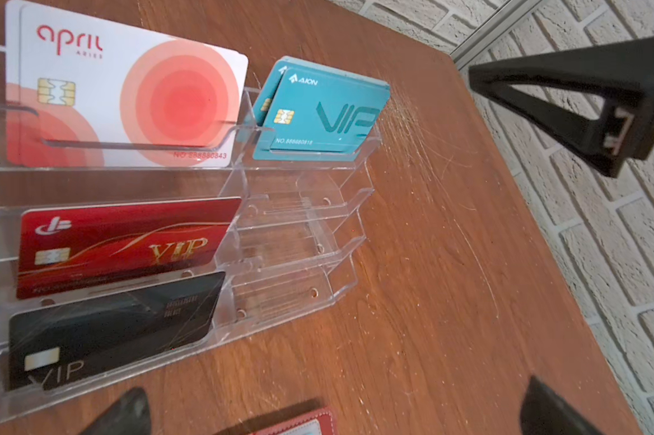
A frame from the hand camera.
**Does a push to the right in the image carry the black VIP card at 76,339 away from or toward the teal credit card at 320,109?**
toward

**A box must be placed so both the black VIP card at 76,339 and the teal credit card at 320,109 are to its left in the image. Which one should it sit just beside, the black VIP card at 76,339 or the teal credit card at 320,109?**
the teal credit card

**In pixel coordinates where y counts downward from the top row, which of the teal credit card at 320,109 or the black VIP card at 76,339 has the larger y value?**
the black VIP card

